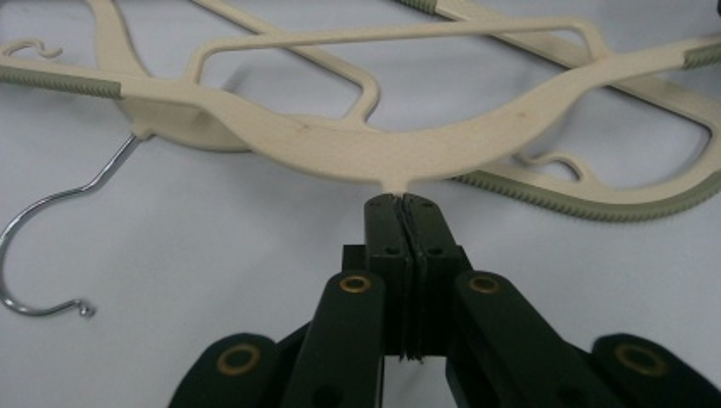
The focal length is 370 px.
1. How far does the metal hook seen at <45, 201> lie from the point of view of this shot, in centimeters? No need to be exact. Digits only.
15
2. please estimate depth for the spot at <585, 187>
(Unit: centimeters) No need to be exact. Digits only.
14
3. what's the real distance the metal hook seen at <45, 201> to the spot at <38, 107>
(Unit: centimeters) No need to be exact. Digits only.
5
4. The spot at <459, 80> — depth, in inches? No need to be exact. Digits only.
6
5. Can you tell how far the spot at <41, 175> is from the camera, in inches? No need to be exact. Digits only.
6
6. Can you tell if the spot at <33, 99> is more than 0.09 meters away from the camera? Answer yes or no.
Yes.
